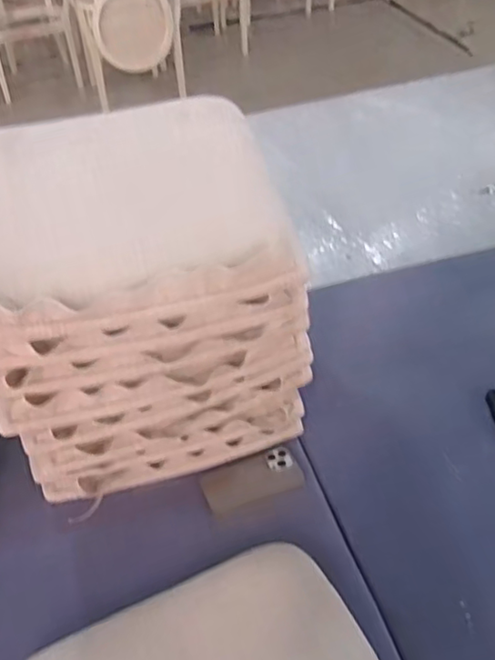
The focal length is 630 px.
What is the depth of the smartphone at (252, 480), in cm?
104.6
